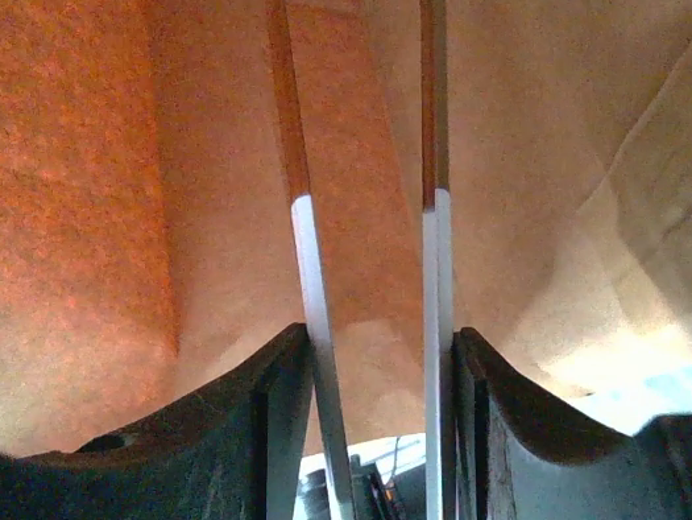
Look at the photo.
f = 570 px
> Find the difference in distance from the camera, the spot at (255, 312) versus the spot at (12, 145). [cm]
Approx. 4.4 cm.
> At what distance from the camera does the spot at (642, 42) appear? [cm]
Approx. 11.8 cm.
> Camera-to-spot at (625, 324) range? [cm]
Approx. 16.3 cm.
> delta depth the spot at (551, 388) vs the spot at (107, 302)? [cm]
Approx. 4.6 cm.
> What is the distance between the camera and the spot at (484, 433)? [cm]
Approx. 7.5 cm.
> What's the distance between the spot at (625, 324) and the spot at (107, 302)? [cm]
Approx. 16.1 cm.
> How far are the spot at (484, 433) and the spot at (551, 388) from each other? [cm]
Approx. 17.9 cm.
